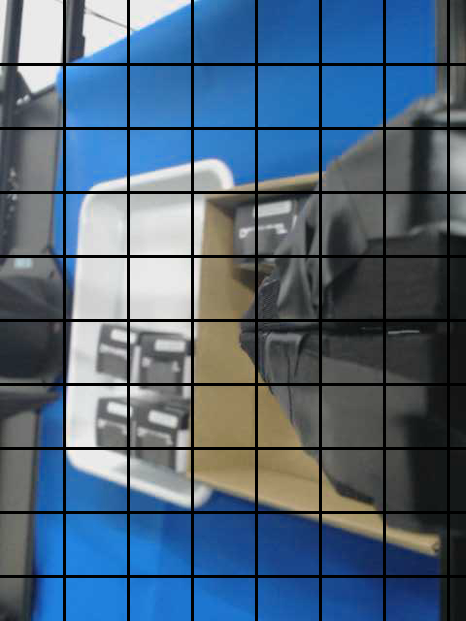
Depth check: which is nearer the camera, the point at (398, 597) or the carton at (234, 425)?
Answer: The point at (398, 597)
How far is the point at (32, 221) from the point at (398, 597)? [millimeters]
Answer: 636 mm
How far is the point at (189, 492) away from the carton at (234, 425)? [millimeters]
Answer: 75 mm
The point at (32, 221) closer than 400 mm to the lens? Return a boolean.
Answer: False
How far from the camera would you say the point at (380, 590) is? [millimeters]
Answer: 422 mm
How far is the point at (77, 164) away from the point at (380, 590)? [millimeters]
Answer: 572 mm
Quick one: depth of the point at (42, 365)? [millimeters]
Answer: 736 mm
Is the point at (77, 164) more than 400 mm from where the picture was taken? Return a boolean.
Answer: True
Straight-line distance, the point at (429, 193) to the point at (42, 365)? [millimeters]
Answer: 713 mm
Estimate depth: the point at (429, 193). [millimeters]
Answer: 71 mm
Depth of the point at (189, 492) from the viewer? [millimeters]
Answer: 528 mm
